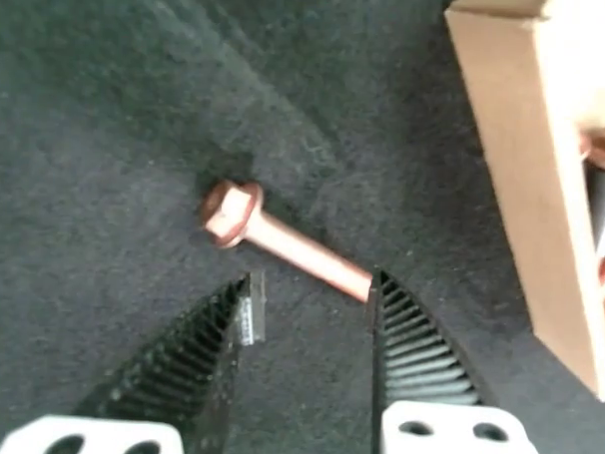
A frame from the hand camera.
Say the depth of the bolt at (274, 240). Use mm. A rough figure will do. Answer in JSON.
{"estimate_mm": 138}
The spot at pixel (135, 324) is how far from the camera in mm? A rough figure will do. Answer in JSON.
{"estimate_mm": 146}
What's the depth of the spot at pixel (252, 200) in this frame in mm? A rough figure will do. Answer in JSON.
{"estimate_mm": 132}
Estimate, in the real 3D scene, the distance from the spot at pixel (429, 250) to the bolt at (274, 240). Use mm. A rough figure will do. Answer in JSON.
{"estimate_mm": 55}
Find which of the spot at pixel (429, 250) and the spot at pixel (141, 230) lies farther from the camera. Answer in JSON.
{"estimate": "spot at pixel (429, 250)"}
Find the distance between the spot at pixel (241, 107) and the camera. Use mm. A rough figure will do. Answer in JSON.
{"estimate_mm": 126}
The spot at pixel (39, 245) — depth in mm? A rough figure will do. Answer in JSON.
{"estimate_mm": 130}
